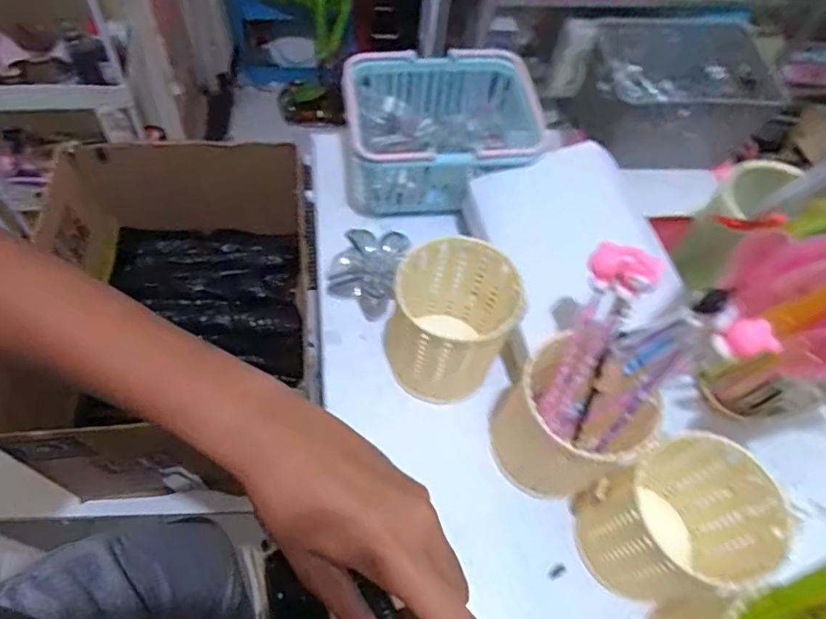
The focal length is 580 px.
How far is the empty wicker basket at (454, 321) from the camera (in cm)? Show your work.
Edge pixels: (454, 236), (454, 402)
Physical size ≈ 12.1 cm
Size in the image = 402 - 236 = 166 px
Distance from the camera = focal length · physical size / size in the image = 580 · 12.1 / 166 = 42.3 cm
